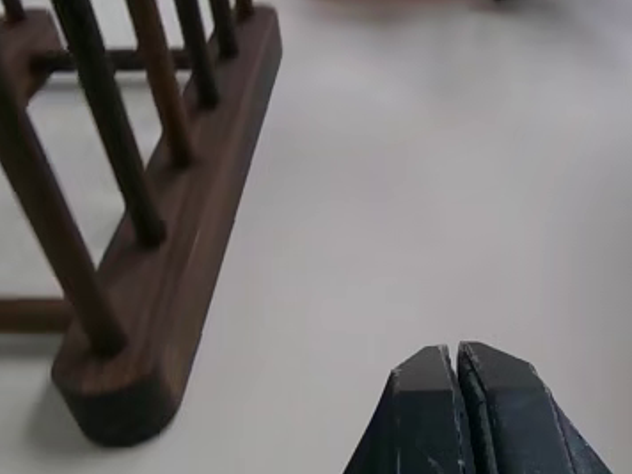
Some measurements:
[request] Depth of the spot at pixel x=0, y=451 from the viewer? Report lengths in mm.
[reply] The depth is 165 millimeters.
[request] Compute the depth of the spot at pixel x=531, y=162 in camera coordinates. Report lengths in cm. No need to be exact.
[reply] 24 centimeters from the camera.
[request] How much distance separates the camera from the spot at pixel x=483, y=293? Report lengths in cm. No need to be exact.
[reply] Estimated at 19 centimeters.
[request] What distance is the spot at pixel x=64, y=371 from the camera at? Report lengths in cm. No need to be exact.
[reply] Somewhere near 16 centimeters.
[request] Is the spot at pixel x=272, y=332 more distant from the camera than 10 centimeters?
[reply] yes
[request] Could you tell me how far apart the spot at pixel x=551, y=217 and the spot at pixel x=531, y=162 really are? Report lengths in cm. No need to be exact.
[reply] They're about 3 centimeters apart.
